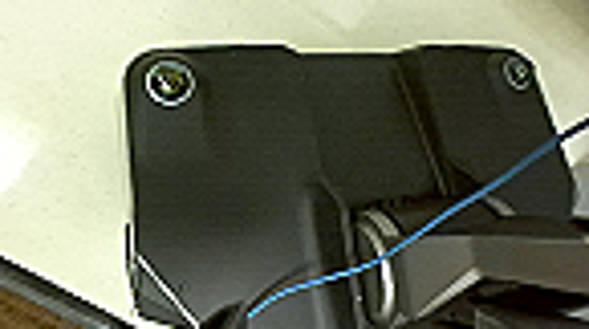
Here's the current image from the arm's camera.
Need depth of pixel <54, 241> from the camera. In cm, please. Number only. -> 61.5
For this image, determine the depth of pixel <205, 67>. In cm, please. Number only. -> 45.5
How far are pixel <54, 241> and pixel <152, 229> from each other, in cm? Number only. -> 32.9
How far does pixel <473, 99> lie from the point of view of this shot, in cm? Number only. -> 56.0
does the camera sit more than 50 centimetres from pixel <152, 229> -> No
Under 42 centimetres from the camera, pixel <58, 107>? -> No
